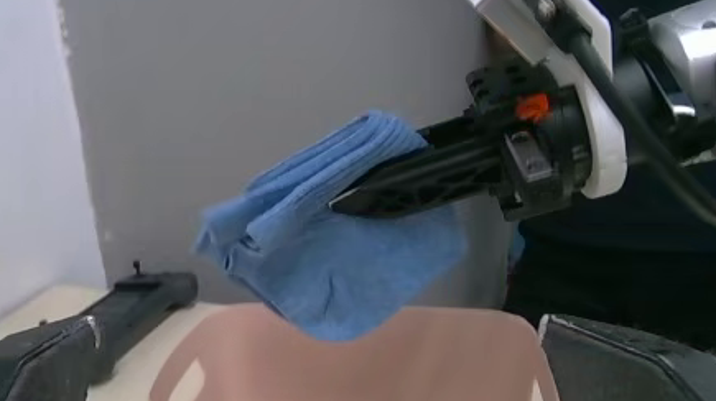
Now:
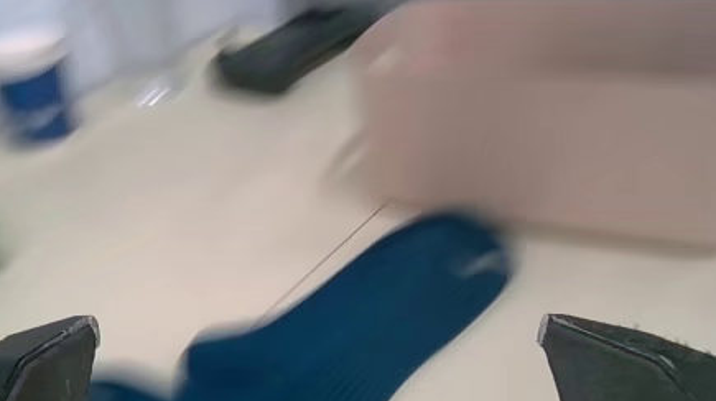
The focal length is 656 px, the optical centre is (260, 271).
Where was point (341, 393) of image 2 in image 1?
out of view
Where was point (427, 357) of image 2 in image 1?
out of view
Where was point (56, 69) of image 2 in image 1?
out of view
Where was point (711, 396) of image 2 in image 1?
on the gripper
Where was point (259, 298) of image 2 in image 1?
out of view
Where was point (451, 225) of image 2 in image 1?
out of view
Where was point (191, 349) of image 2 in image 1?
out of view
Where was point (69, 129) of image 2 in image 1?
out of view
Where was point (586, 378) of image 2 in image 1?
on the gripper
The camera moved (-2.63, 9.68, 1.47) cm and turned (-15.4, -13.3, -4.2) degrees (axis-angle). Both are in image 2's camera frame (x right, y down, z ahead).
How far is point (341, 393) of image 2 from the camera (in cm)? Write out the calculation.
In image 1: out of view, so can't triangulate
Depth ≈ 28.5 cm
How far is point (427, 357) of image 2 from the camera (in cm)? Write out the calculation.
In image 1: out of view, so can't triangulate
Depth ≈ 30.4 cm
